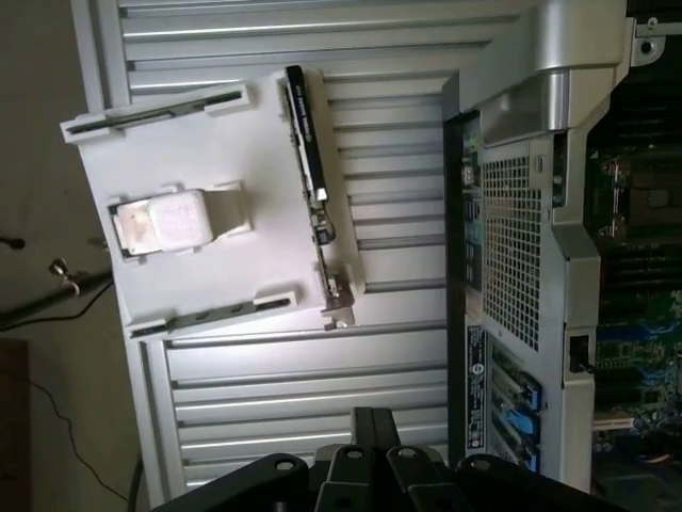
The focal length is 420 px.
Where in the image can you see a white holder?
(192, 139)

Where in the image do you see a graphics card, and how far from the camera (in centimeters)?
(311, 161), 27.5 centimeters

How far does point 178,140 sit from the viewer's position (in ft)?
1.11

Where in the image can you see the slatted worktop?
[298,372]

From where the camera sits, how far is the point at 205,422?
39.3 cm

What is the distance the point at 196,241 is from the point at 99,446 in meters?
1.39

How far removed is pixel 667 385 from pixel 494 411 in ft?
0.56

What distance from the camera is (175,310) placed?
0.36 m

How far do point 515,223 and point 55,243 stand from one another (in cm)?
131.1

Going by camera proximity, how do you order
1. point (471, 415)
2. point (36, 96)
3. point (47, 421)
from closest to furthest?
point (471, 415) → point (36, 96) → point (47, 421)

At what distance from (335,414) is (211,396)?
0.12m

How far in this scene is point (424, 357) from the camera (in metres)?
0.39

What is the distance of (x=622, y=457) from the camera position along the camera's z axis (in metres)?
0.38

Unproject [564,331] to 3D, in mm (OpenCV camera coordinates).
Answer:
(111, 35, 207)

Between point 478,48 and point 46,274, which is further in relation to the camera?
point 46,274

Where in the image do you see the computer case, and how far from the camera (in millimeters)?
(534, 214), 227 millimeters

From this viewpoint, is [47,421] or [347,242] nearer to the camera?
[347,242]

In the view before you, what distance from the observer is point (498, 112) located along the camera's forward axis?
10.30 inches

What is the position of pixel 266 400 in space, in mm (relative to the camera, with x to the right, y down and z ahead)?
(-68, 130, 390)

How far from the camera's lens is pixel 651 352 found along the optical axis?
376 millimetres

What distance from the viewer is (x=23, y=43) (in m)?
1.11
